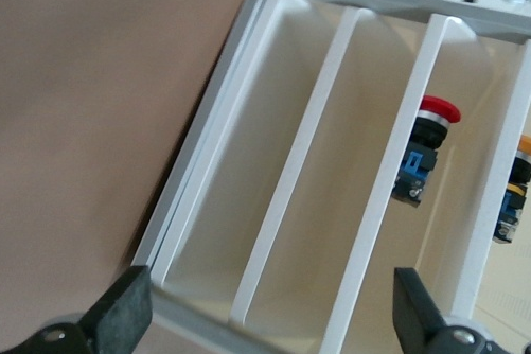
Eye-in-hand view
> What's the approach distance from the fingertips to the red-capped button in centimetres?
14.3 cm
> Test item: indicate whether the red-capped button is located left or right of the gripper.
right
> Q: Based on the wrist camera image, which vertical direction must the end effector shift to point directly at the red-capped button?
up
